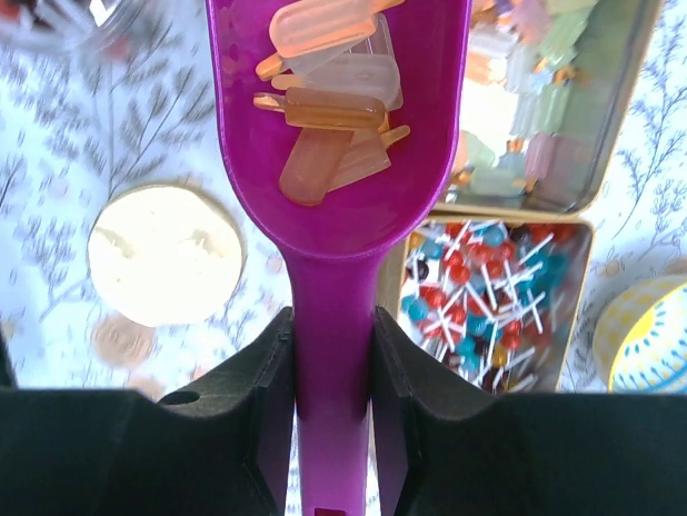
point 87,171 distance to camera ... 229 millimetres
shallower of point 540,172 and point 376,127 ... point 376,127
point 276,167 camera distance ... 104 millimetres
point 48,138 range from camera ... 220 millimetres
nearer item, point 274,151 vs point 183,99 ... point 274,151
point-to-point distance point 276,167–point 48,138 ... 182 millimetres
